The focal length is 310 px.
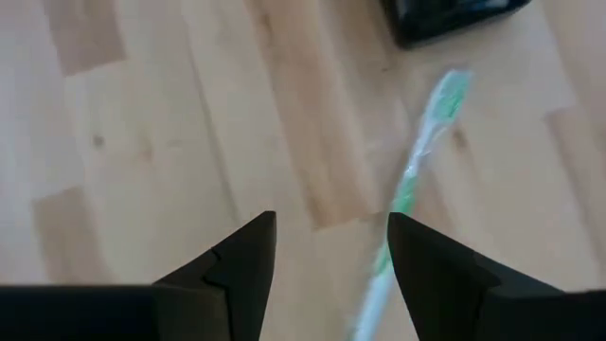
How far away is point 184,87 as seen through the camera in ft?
0.651

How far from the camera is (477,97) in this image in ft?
0.609

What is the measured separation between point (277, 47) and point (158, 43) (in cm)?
8.0

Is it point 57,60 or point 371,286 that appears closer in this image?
point 371,286

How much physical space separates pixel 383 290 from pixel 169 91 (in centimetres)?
18.2

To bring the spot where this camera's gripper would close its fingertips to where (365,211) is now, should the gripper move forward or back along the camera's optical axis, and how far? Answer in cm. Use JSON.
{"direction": "forward", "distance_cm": 7.7}

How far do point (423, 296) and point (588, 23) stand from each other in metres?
0.213

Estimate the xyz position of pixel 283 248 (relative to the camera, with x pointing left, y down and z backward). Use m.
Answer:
(0.012, 0.047, -0.188)

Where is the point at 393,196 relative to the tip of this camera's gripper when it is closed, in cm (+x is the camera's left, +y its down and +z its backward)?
(-4.4, -0.4, -7.6)

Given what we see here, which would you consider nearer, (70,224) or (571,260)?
(571,260)

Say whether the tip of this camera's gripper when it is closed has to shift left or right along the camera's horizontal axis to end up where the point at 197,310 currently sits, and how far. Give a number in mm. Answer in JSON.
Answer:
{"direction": "left", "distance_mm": 27}

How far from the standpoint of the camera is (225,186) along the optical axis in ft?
0.632

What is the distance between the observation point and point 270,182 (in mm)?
191

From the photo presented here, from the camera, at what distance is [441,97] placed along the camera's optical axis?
186mm

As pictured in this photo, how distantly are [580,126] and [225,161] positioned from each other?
0.215 metres

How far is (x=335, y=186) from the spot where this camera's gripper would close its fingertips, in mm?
80

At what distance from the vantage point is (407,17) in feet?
0.557

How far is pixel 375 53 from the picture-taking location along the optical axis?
191 mm

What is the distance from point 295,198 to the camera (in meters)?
0.189

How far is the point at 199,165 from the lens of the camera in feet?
0.639

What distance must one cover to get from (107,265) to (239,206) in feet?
0.307

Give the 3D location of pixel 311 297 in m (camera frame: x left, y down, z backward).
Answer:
(-0.005, 0.076, -0.185)

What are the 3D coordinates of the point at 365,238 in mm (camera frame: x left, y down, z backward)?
(-38, 40, -185)

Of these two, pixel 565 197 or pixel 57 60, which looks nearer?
pixel 565 197

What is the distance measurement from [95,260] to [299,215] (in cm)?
13.5
